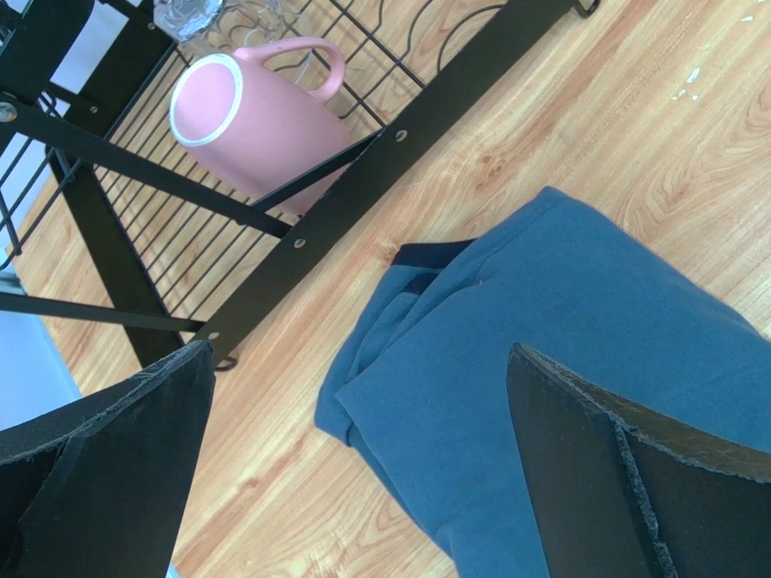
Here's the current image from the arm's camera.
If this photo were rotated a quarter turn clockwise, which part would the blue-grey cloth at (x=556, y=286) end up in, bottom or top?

Bottom.

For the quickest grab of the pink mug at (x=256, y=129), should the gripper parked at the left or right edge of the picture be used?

Left.

